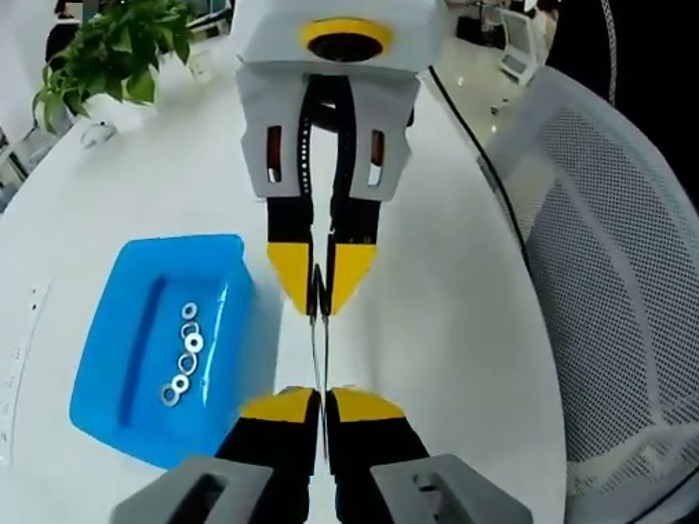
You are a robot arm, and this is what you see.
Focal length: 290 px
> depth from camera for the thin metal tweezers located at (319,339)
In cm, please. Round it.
Approximately 21cm.
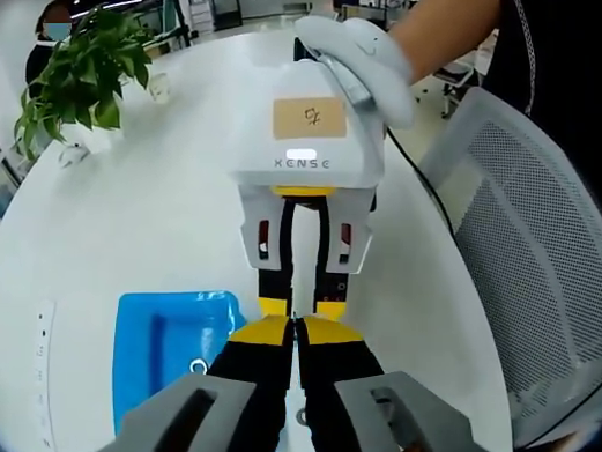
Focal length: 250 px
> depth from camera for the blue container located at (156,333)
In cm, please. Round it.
Approximately 21cm.
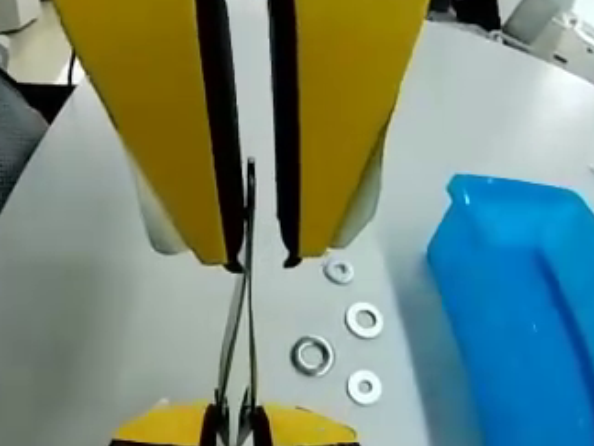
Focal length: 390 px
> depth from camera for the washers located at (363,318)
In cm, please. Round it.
Approximately 18cm.
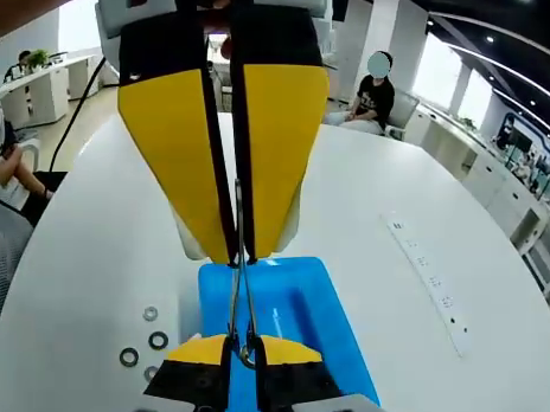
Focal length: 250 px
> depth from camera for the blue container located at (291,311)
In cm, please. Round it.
Approximately 24cm.
